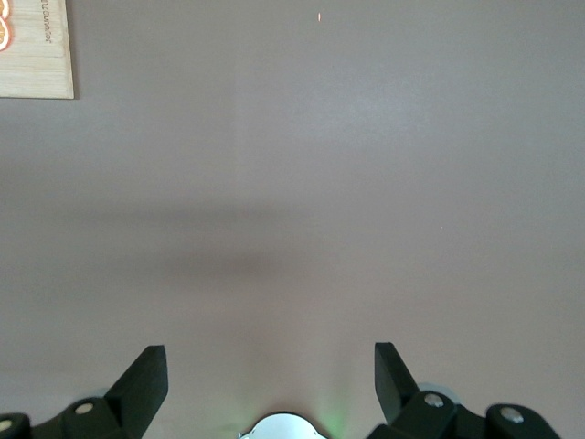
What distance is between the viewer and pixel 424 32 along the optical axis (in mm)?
570

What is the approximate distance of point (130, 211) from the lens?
64.1 cm

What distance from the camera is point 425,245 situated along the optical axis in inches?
25.16

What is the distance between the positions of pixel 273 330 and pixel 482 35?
627 mm

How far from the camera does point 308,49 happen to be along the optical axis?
0.580m

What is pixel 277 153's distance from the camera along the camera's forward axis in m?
0.614

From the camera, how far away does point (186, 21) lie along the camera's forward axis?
0.577 meters

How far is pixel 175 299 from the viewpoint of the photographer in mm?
672

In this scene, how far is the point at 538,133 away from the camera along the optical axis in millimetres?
596

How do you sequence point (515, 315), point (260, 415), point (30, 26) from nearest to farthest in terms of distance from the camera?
point (30, 26) < point (515, 315) < point (260, 415)

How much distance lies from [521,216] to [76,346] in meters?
0.879

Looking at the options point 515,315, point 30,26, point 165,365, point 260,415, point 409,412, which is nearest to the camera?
point 409,412

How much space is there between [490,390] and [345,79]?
655 millimetres

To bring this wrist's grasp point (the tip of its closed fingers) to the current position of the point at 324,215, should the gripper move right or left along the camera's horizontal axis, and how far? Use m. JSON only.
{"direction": "right", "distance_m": 0.063}

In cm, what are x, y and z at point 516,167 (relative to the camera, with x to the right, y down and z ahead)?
(38.5, -9.2, 60.8)

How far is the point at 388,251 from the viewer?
0.643 metres

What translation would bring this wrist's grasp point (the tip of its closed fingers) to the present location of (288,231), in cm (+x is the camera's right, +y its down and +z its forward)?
(-0.1, -4.0, 47.7)

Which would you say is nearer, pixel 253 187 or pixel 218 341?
pixel 253 187

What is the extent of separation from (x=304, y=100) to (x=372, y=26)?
0.159 meters

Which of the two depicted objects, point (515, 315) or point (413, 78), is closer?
point (413, 78)

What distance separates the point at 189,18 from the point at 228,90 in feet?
0.418

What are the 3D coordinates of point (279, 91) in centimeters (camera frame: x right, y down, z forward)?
(-2.6, -21.9, 59.4)

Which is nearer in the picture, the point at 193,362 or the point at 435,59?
the point at 435,59

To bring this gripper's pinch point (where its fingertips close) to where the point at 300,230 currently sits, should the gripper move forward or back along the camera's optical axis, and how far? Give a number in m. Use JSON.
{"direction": "forward", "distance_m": 0.476}

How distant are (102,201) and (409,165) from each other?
552 millimetres

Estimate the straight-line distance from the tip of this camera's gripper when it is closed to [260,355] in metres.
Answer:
0.568

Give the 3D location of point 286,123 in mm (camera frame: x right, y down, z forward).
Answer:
(-14, -167, 604)
